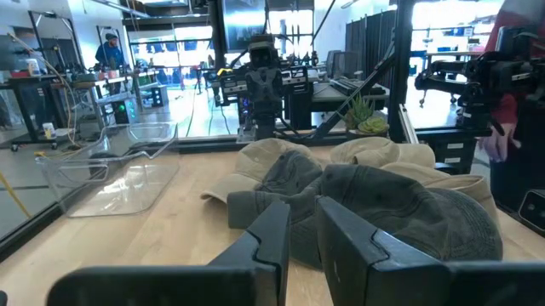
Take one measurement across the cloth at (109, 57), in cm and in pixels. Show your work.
True size ≈ 37.8 cm
Edges: (105, 65), (116, 46)
Size in pixels = sqrt((116 - 105)^2 + (65 - 46)^2) = 22 px
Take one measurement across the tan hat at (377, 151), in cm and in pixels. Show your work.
True size ≈ 21.4 cm
Edges: (331, 151), (433, 153)
Size in pixels = sqrt((433 - 331)^2 + (153 - 151)^2) = 102 px
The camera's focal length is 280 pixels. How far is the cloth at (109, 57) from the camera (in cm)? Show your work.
Distance from the camera = focal length * true size / size in pixels = 280 * 37.8 / 22 = 481.1 cm
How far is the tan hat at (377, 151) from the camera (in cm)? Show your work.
Distance from the camera = focal length * true size / size in pixels = 280 * 21.4 / 102 = 58.7 cm
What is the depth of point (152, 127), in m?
0.666
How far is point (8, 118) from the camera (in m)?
4.033
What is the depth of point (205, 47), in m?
4.659
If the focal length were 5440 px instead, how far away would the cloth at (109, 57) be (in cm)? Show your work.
Distance from the camera = focal length * true size / size in pixels = 5440 * 37.8 / 22 = 9346.9 cm
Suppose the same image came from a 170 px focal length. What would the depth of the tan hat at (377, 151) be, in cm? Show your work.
Distance from the camera = focal length * true size / size in pixels = 170 * 21.4 / 102 = 35.7 cm
